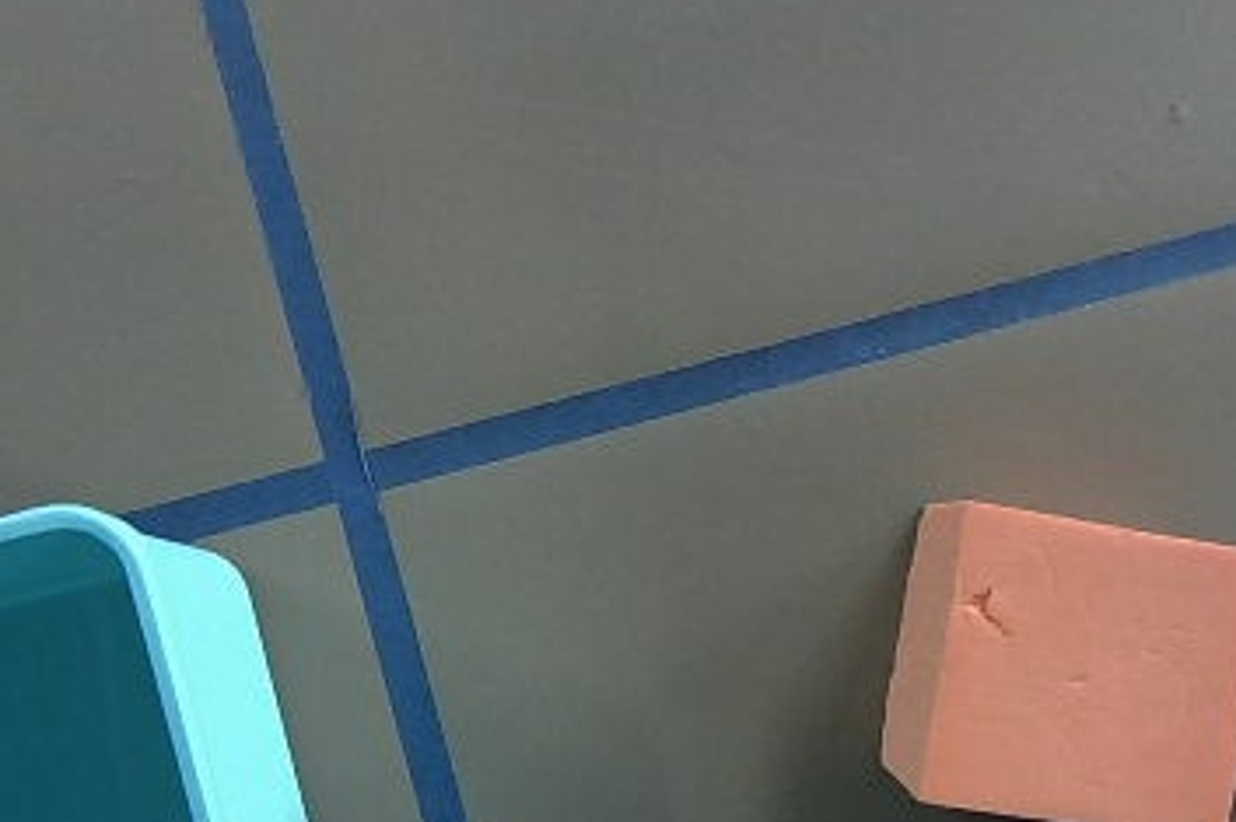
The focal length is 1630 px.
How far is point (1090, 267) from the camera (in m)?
0.383
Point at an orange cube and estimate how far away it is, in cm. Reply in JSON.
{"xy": [1069, 687], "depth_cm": 32.4}
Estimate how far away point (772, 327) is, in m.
0.380
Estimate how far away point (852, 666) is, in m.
0.382
